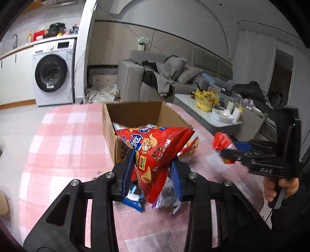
Which one is closer to the lens, the red chip bag near (155, 149) or the point at (158, 23), in this image?
Answer:
That would be the red chip bag near (155, 149).
Camera distance of the point at (193, 73) (m)? A rough figure will do.
Answer:
Maybe 2.3m.
For this photo, is the point at (52, 101) or the point at (160, 173) closer to the camera?
Answer:
The point at (160, 173) is closer.
How much distance separates the camera from the point at (129, 69) (m)? A rough figure will do.
Answer:
About 1.4m from the camera.
Along the viewing direction, how far away is the point at (53, 86) (m)? A rough figure will do.
Answer:
I'd estimate 1.3m.
The point at (198, 147) is how far from the camera (m)? A rough figure will do.
Answer:
Roughly 0.4m from the viewpoint.
